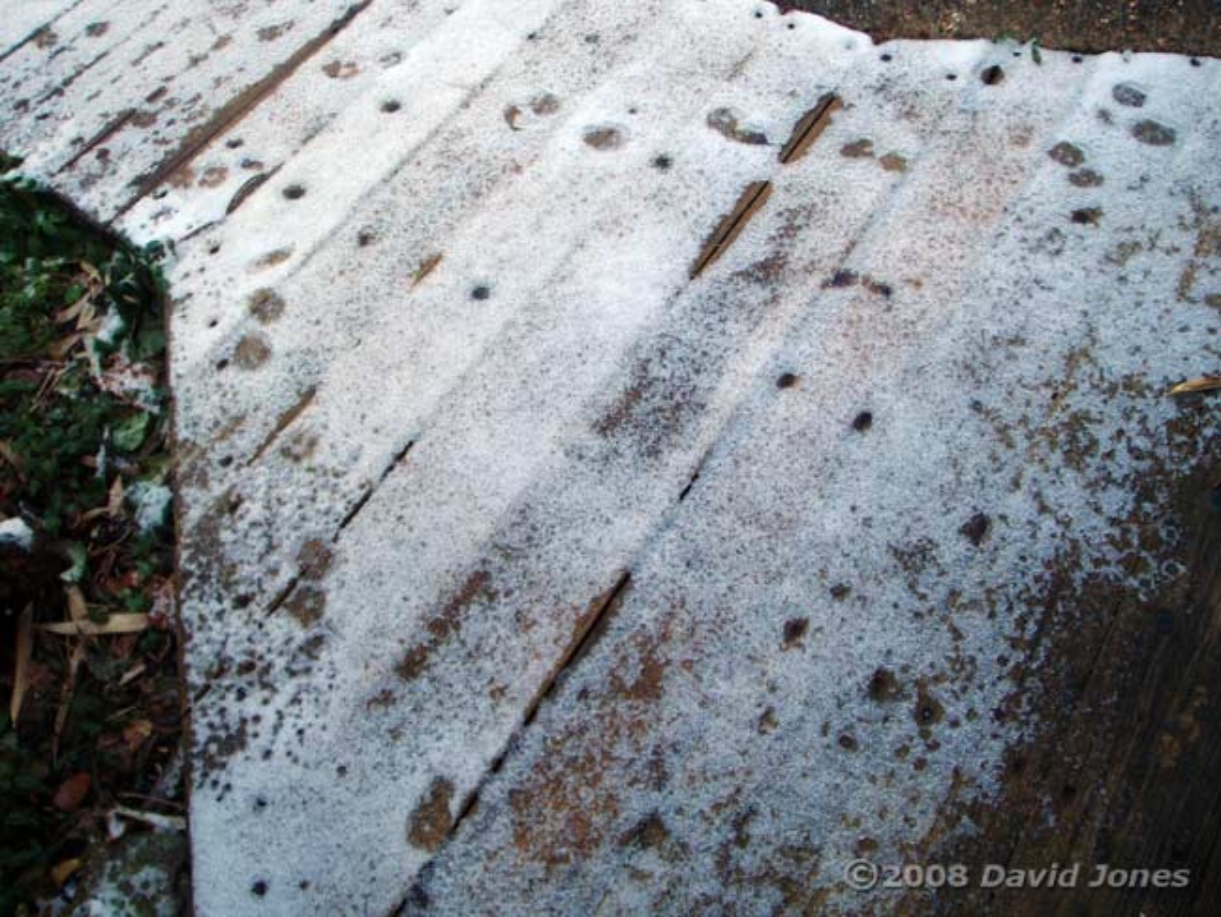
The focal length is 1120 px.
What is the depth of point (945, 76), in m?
1.079
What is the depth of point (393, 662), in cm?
84.6
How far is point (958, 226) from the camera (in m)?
0.983
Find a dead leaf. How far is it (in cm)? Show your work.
Pixel: (21, 662)
Edges: (14, 722), (29, 606)
Apparent size = √((29 − 14)² + (722 − 606)²) = 117 px
Physical size ≈ 9.5 cm
Distance from the camera = focal length × physical size ÷ apparent size = 1120 × 9.5 ÷ 117 = 90.9 cm
